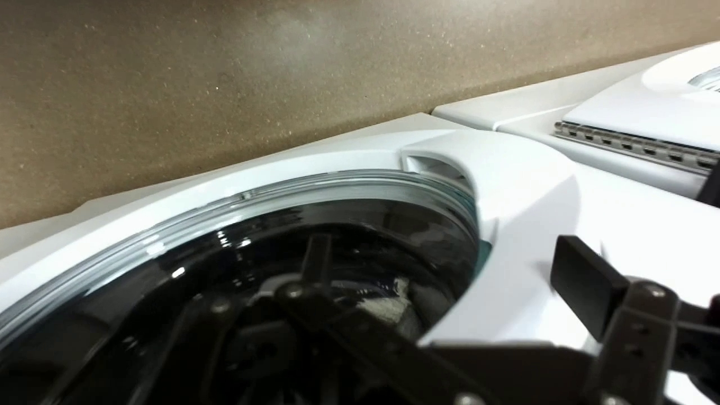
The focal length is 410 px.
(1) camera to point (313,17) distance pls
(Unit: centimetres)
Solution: Somewhere near 76.1 cm.
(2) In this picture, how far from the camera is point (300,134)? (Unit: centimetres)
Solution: Somewhere near 82.9 cm.
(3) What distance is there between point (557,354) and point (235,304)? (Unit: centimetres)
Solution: Roughly 8.0 cm.
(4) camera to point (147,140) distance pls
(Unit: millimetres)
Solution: It's 766 mm away.
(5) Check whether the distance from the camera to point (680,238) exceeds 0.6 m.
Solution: No.
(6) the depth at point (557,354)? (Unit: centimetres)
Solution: Around 9.5 cm.
